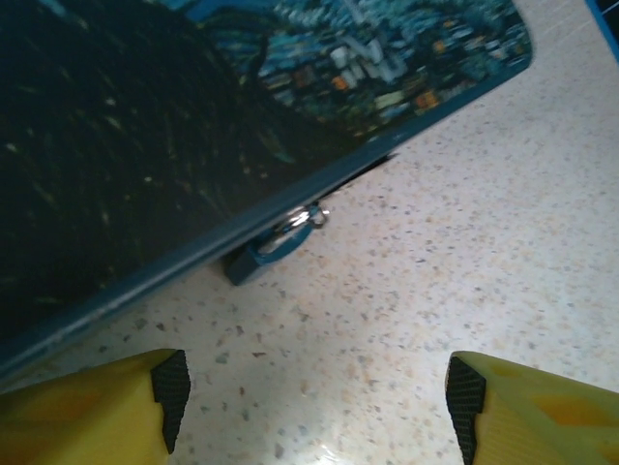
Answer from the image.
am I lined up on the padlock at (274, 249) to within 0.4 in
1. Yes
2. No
2
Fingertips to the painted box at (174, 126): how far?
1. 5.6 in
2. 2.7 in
2
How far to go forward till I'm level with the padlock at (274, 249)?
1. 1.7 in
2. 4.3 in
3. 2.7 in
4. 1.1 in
4
